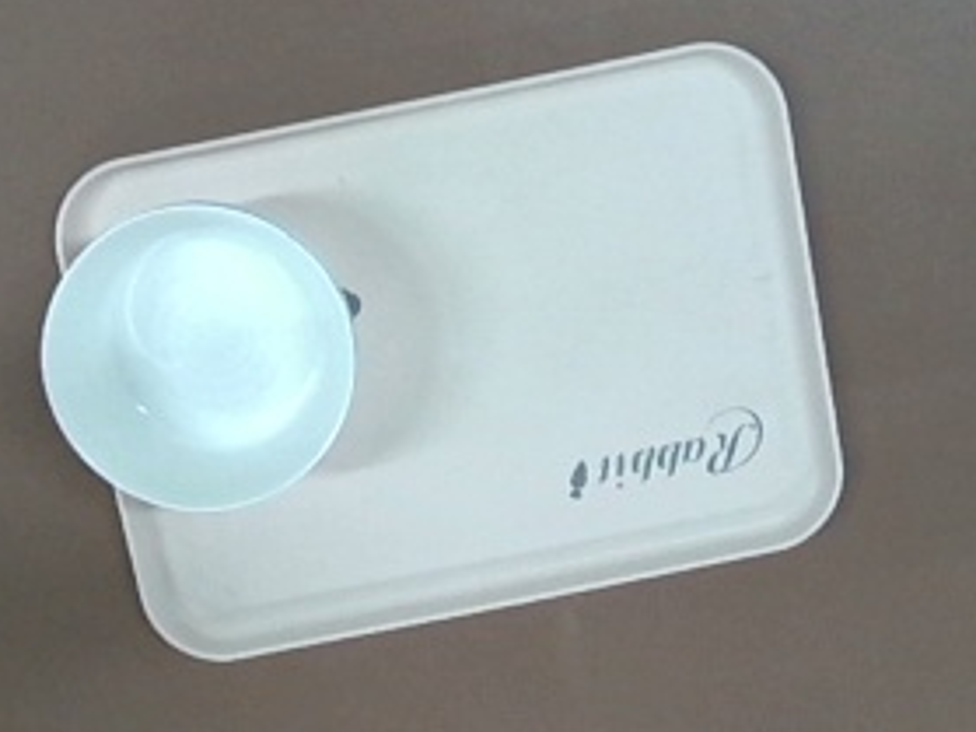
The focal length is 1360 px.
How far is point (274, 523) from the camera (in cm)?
58.3
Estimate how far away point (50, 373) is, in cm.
51.5
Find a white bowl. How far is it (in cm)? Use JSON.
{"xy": [194, 327], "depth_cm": 55.5}
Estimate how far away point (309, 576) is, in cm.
58.6
